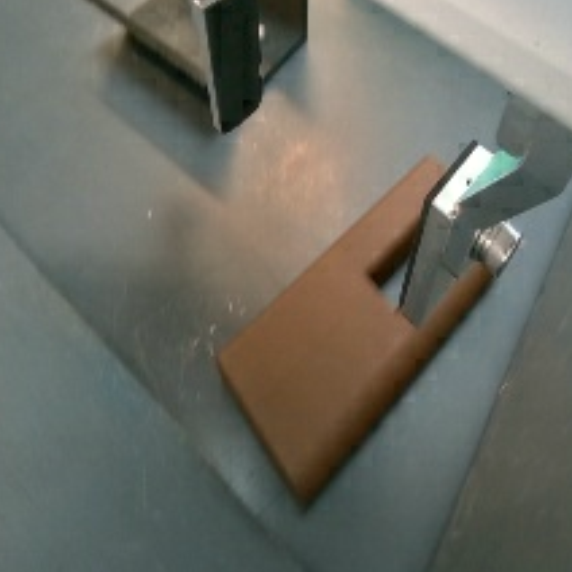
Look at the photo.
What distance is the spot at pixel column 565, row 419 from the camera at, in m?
Looks like 0.170 meters.
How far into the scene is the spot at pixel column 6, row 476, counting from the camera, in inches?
That's 5.6 inches.
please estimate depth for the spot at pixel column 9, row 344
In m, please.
0.183 meters, roughly.
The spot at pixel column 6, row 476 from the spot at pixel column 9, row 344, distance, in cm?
~5.6 centimeters
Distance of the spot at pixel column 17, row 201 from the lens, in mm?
Somewhere near 263 millimeters.
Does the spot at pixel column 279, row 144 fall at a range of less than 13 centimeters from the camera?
nope
